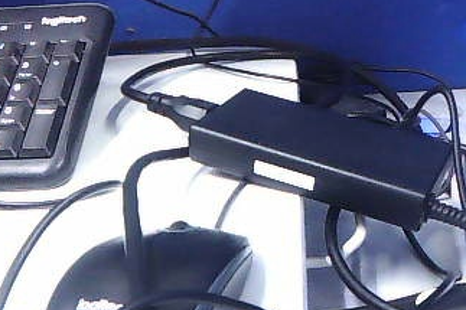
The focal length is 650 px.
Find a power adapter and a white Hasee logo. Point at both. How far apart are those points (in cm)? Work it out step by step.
Power adapter: at (372, 169), depth ≈ 32.1 cm
White Hasee logo: at (87, 306), depth ≈ 21.4 cm
Difference in the image plane ≈ 11.9 cm
Depth difference = 32.1 - 21.4 = 10.7 cm
Straight-line distance = √(difference in the image plane² + depth difference²) = √(11.9² + 10.7²) = 16.0 cm
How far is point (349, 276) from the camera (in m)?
0.317
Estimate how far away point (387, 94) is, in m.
0.523
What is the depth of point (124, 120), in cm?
42.7
